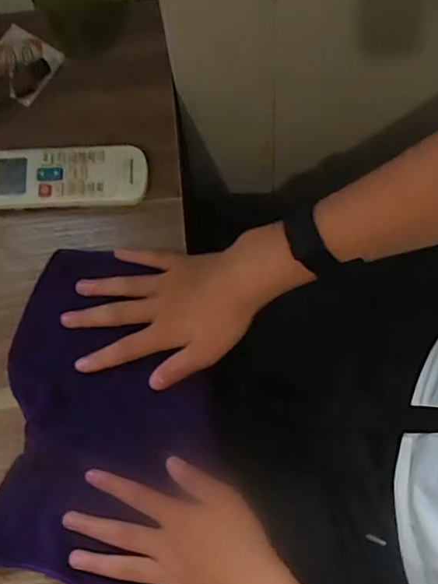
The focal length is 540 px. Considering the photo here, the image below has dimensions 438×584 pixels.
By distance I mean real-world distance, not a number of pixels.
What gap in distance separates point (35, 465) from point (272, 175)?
43.2 centimetres

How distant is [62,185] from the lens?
51.4 cm

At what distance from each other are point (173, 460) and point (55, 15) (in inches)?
16.93

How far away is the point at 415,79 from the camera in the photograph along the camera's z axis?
1.883 ft

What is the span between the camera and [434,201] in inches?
13.68

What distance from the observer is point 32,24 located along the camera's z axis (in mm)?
572

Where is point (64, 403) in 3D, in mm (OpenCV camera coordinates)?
(-134, 97, 467)

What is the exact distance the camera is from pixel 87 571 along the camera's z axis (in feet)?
1.41

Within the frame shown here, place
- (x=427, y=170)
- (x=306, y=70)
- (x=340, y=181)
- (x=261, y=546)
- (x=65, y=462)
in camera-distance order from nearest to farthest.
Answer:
(x=427, y=170)
(x=261, y=546)
(x=65, y=462)
(x=306, y=70)
(x=340, y=181)

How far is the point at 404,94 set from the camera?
1.934ft

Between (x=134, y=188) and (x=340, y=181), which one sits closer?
(x=134, y=188)

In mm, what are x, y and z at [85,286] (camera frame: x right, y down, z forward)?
(-119, -4, 493)

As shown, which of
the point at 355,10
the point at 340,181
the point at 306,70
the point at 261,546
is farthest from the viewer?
the point at 340,181

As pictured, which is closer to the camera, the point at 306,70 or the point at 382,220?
the point at 382,220

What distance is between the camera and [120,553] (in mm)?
429

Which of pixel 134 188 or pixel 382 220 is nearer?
pixel 382 220

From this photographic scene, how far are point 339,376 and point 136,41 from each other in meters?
0.39

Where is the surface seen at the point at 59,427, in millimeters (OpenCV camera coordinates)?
(-136, 116, 460)

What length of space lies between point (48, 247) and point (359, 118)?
0.36 meters

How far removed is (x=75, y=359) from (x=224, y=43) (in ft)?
1.08

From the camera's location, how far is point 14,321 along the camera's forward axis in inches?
19.75

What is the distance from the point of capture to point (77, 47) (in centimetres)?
56.4

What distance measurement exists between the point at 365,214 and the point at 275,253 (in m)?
0.07
